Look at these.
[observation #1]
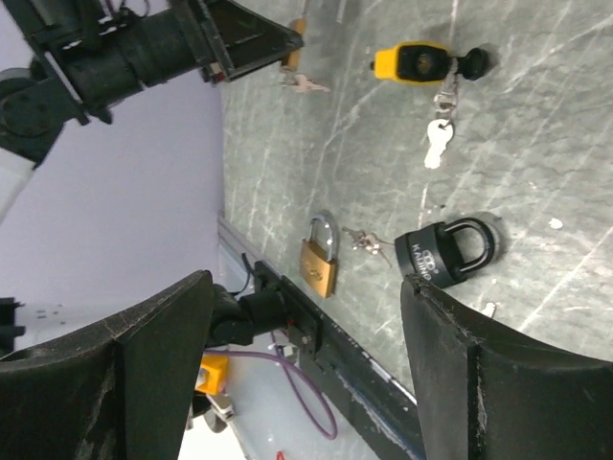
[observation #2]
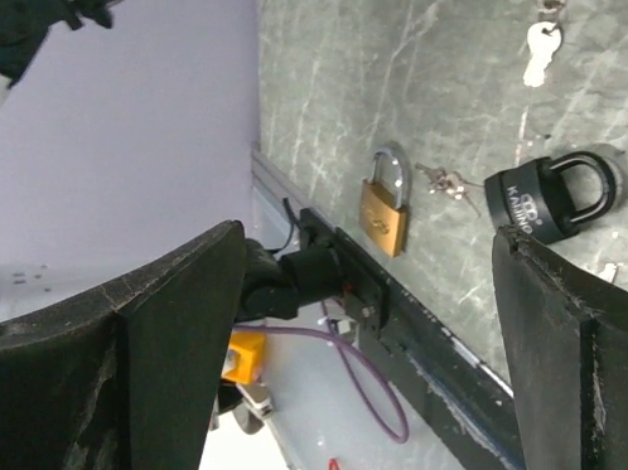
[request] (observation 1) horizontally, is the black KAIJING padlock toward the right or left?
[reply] Right
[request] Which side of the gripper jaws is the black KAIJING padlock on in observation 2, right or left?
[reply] Right
